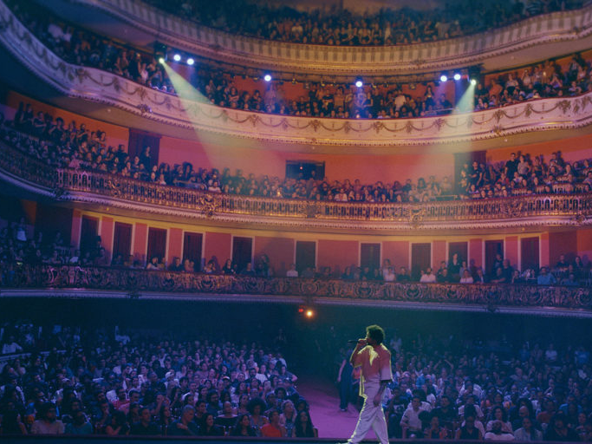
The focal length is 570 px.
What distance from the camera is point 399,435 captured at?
33.8ft

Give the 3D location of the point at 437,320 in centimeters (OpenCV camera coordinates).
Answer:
(567, 395, 2273)

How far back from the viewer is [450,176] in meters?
25.1

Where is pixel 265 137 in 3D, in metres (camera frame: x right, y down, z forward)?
(-1.29, -3.60, 24.29)

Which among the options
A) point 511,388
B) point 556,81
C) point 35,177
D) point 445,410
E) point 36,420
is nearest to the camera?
point 36,420

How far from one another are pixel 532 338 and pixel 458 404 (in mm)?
10215

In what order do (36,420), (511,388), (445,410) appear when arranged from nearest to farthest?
(36,420) → (445,410) → (511,388)

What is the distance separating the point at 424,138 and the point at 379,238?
16.1 feet

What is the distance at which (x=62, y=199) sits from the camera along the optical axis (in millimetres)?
18306

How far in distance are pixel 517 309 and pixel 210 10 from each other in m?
17.7

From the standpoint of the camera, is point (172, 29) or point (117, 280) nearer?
point (117, 280)

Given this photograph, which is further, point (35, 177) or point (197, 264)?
point (197, 264)

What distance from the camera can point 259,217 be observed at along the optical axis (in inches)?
910

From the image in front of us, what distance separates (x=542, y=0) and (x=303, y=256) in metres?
14.3

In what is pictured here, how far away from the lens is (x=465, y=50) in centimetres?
2414

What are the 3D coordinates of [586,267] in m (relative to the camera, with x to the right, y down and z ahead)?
(10.15, 1.59, 19.71)

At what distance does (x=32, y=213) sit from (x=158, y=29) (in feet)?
29.7

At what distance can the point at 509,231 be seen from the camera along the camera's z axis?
75.3 feet

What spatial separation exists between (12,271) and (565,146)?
20184 mm

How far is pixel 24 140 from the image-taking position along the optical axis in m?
17.2

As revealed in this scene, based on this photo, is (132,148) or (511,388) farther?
(132,148)

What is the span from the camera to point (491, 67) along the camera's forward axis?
2464cm

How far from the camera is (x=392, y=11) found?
27080mm
